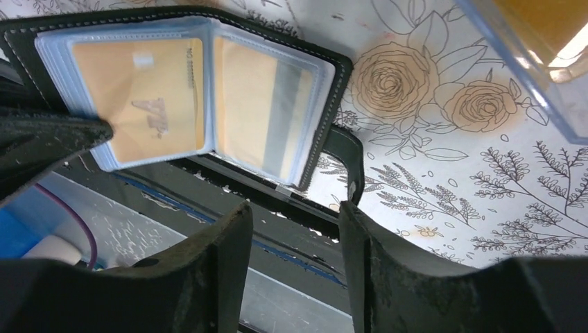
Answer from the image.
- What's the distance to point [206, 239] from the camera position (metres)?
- 0.094m.
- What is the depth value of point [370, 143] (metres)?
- 0.170m.
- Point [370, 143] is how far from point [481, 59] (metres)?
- 0.067m.
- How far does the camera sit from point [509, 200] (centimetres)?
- 16.2cm.
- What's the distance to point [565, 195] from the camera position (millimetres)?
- 149mm.
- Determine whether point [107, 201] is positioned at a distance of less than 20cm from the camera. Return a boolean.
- False
